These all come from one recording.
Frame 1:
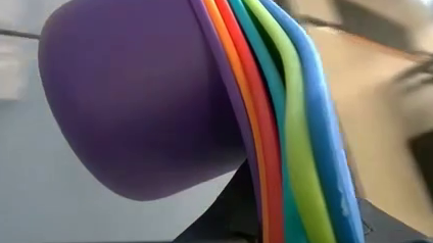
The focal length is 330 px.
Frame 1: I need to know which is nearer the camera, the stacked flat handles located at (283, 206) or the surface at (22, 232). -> It looks like the stacked flat handles located at (283, 206) is nearer.
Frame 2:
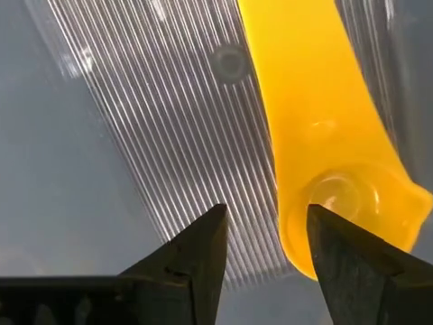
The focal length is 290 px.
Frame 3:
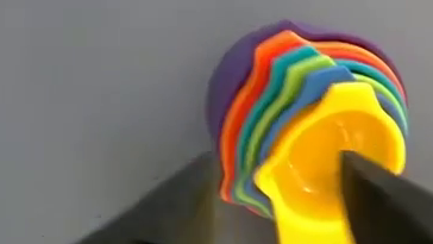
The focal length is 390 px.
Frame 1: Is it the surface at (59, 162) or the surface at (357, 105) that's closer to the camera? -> I'd say the surface at (59, 162).
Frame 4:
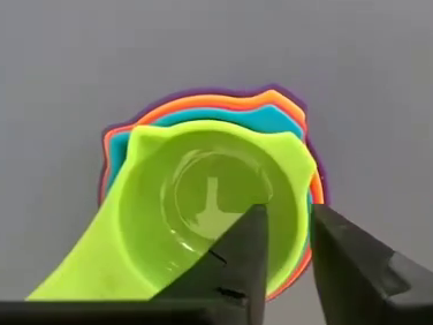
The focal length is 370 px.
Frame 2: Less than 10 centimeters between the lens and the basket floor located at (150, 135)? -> Nope.
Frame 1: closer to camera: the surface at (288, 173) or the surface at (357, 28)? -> I'd say the surface at (288, 173).
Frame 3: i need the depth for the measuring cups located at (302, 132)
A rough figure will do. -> Somewhere near 12 centimeters.
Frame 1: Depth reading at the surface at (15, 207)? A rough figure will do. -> 21 centimeters or so.
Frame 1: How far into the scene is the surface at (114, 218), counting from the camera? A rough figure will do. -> Depth: 24 centimeters.
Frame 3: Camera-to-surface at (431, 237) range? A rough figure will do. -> It's 6 centimeters away.
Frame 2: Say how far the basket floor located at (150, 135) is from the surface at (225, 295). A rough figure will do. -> Around 10 centimeters.
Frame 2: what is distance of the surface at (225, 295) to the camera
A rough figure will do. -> The surface at (225, 295) sits about 17 centimeters away.
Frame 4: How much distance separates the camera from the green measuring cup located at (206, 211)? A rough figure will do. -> 14 centimeters or so.
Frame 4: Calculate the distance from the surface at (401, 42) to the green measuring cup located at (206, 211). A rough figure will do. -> Estimated: 12 centimeters.
